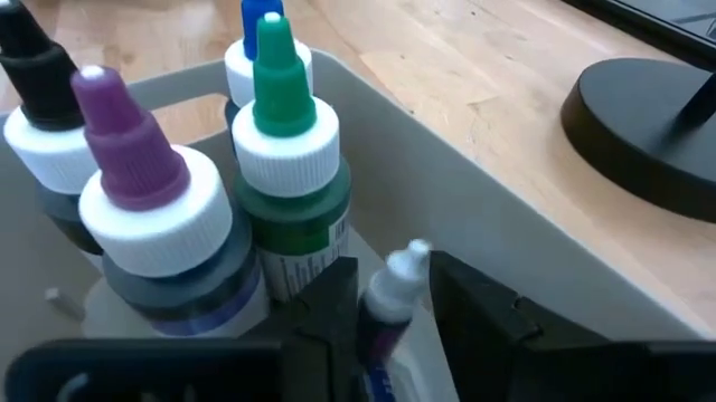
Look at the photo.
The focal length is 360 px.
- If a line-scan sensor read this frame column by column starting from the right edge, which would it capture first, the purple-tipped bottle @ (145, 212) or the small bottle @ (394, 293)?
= the small bottle
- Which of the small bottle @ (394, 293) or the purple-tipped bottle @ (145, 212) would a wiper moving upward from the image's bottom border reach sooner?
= the small bottle
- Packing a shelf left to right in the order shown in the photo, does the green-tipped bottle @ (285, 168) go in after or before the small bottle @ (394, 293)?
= before
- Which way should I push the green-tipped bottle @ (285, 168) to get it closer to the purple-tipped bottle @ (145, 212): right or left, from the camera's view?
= left
